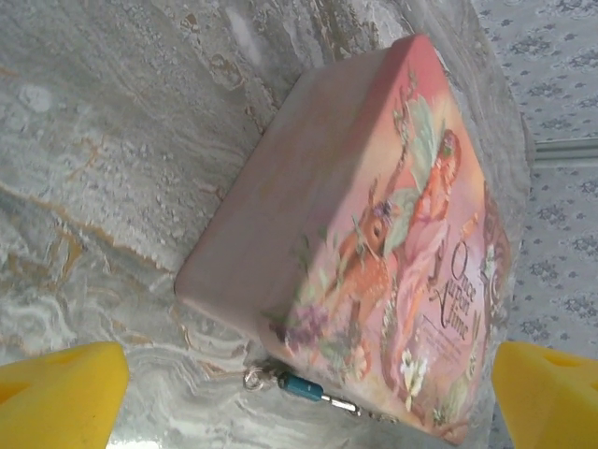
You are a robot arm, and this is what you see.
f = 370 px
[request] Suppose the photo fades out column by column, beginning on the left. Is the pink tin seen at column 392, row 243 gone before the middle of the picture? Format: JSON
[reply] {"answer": "no"}
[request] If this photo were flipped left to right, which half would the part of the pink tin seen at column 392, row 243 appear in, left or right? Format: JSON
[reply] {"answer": "left"}
